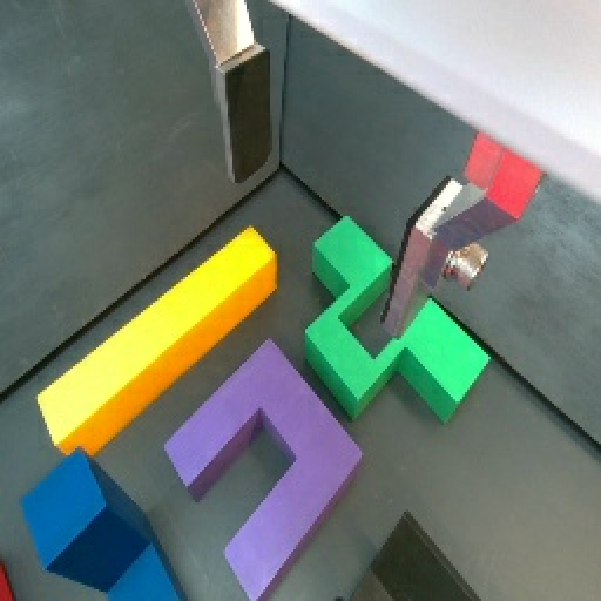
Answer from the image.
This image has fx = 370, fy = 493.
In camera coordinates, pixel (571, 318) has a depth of 28.9 centimeters.
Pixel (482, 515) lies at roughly 26.4 centimeters from the camera.
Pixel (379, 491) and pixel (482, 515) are 7.4 centimeters apart.
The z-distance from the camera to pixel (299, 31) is 41.9 centimeters.
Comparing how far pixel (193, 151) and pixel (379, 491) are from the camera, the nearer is pixel (379, 491).
